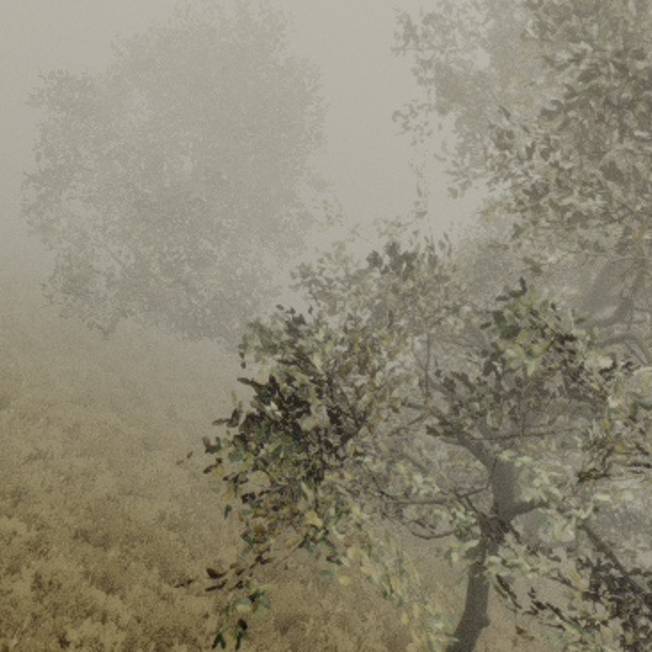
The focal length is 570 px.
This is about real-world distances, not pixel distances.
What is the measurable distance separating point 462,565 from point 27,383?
13.5 metres

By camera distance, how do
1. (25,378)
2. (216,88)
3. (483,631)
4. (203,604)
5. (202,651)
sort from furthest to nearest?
(216,88), (25,378), (483,631), (203,604), (202,651)

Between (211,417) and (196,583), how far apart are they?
36.3 feet

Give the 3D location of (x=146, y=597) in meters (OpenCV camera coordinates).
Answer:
(-2.43, 3.63, 8.76)

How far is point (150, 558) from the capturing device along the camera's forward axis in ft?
33.8

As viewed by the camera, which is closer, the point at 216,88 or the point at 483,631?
the point at 483,631

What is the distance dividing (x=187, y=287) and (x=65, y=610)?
631 inches

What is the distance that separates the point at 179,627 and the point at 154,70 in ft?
74.9

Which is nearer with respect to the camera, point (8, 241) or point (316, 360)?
point (316, 360)

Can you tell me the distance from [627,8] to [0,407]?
1475 cm

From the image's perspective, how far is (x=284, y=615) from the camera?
10.4 meters

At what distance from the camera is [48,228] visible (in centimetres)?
2611

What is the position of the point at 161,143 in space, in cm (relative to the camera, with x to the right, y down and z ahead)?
(-745, -845, 2546)

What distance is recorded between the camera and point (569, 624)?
24.3 feet

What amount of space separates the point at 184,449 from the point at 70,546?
579 cm

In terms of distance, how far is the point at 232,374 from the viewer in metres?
31.6

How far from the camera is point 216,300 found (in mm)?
25806

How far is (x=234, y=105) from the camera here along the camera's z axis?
2339cm

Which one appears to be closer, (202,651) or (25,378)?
(202,651)

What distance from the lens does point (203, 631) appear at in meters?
9.19

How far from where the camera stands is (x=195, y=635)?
28.3ft

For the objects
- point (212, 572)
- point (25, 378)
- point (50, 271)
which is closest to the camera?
point (212, 572)

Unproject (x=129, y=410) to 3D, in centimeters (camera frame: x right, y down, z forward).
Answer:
(-569, 228, 1772)
